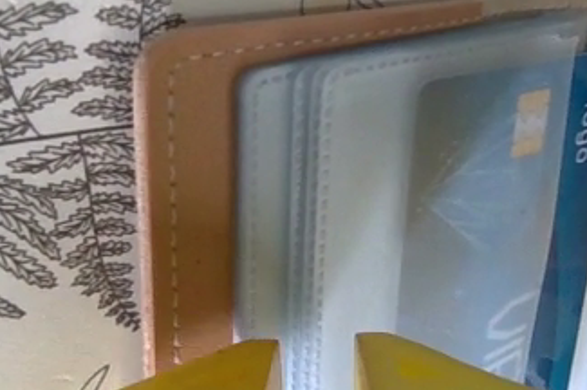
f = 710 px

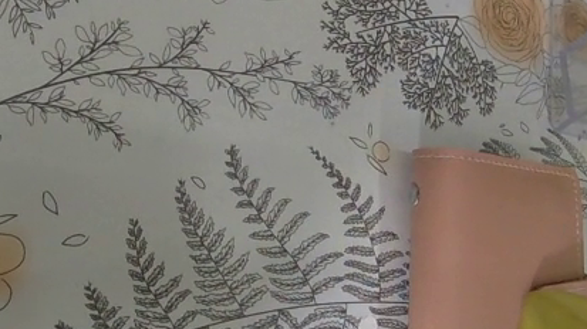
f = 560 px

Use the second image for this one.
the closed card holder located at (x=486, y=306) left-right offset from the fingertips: 8.0 centimeters right
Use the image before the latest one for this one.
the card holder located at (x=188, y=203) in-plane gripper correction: 1.7 centimeters left, 2.3 centimeters up
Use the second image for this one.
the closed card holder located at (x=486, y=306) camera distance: 17.5 centimeters
